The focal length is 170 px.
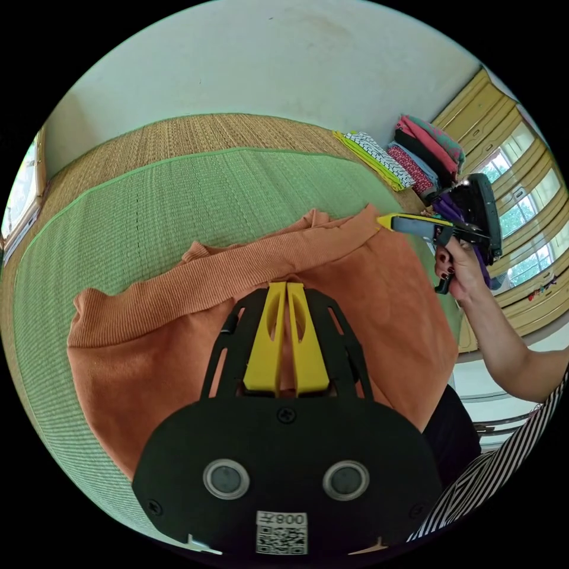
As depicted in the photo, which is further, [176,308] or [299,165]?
[299,165]

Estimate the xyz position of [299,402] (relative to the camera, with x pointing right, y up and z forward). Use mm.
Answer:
(4, -39, 51)

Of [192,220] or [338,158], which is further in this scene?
[338,158]

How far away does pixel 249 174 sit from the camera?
280 mm

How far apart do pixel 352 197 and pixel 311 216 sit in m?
0.221

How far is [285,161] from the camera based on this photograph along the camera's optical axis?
1.114ft

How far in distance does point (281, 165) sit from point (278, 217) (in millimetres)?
180

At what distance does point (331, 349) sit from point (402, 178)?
0.840 metres

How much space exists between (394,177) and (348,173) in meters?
0.311

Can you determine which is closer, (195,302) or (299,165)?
(195,302)

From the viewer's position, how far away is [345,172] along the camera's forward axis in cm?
43.4

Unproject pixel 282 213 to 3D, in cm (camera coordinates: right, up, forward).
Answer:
(-1.0, 13.4, 27.2)

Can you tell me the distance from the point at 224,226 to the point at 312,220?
0.461 feet

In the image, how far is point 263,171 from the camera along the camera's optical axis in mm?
297

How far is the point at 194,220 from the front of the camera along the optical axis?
0.695 feet

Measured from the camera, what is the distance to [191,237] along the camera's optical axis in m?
0.203

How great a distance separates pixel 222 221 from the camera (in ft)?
0.748

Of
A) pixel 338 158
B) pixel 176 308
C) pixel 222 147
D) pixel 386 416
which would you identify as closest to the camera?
pixel 386 416

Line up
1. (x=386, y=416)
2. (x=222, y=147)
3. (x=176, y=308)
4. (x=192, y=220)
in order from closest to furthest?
(x=386, y=416), (x=176, y=308), (x=192, y=220), (x=222, y=147)

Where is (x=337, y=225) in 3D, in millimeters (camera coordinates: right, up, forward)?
(87, 115, 274)

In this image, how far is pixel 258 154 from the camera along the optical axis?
315 millimetres

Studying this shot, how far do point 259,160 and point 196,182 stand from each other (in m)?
0.160

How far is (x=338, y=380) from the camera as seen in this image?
6.2cm
